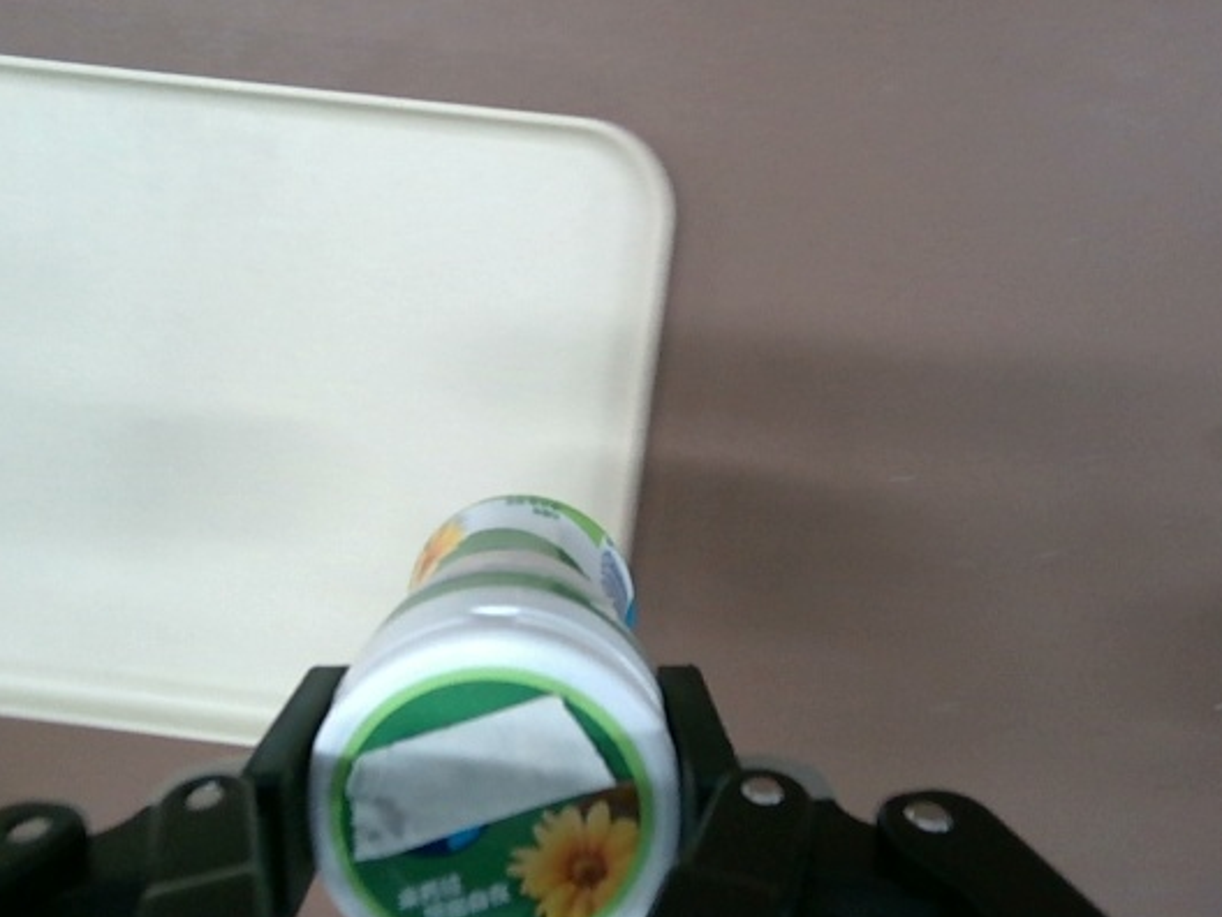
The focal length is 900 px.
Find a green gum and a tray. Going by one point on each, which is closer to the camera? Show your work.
Green gum: pixel (498, 760), depth ≈ 12.5 cm
Tray: pixel (160, 413), depth ≈ 35.5 cm
Comparison: 12.5 < 35.5
Closer to the camera: green gum
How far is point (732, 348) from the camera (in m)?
0.342
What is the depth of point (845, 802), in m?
0.389
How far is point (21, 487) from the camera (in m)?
0.365
